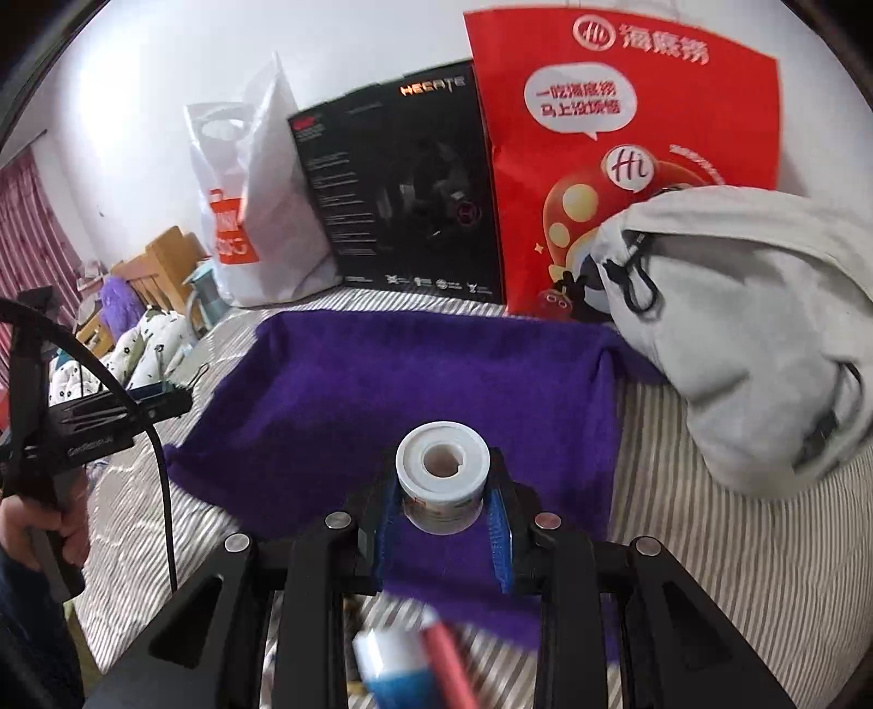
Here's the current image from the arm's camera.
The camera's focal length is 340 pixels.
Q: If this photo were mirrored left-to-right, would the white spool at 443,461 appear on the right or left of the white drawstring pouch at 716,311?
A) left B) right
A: B
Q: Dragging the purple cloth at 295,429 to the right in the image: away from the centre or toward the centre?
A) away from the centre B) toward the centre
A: B
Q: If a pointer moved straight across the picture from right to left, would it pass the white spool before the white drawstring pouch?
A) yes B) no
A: B
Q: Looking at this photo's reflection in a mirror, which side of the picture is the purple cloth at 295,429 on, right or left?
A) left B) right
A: B
